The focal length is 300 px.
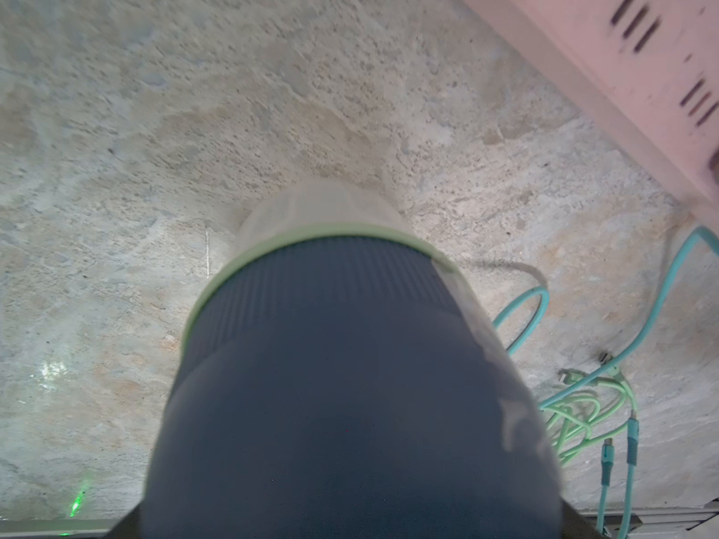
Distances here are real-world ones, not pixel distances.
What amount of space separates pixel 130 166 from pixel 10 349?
10.8cm

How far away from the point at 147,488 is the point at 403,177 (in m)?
0.121

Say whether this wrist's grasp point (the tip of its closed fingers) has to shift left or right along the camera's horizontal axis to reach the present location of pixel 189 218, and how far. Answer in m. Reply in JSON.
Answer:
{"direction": "left", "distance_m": 0.065}

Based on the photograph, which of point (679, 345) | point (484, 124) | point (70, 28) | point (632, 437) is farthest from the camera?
point (632, 437)

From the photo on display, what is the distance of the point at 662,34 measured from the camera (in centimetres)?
9.2

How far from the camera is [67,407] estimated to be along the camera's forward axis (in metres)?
0.155

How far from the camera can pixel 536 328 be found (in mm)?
192

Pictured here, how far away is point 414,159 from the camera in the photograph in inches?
4.88

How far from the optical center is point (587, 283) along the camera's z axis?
18.0 centimetres

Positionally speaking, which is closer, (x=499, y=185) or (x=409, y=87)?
(x=409, y=87)

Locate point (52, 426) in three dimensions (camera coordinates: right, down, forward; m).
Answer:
(-0.172, 0.082, 0.160)

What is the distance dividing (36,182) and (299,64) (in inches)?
3.91

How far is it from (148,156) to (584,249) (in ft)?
0.677

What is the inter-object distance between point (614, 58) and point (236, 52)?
0.372 feet

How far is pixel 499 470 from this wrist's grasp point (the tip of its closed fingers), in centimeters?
5.1

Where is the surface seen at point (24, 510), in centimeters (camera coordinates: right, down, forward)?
(-22.8, 15.3, 19.0)

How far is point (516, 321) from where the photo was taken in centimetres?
18.5

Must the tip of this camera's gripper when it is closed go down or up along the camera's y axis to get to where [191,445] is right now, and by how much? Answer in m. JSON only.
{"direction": "up", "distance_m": 0.023}

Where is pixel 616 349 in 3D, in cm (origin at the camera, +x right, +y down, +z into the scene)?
(18.5, 5.5, 22.0)

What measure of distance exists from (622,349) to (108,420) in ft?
1.117

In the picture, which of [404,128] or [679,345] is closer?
[404,128]

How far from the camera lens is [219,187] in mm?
115

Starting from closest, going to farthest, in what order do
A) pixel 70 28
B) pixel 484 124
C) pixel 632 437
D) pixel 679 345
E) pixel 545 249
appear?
1. pixel 70 28
2. pixel 484 124
3. pixel 545 249
4. pixel 679 345
5. pixel 632 437

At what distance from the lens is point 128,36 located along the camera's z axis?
9.0 centimetres

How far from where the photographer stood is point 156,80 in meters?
0.096

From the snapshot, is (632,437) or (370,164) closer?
(370,164)

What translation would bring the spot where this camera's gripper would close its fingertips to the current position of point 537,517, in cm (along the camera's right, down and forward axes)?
(3.7, -1.0, -3.6)
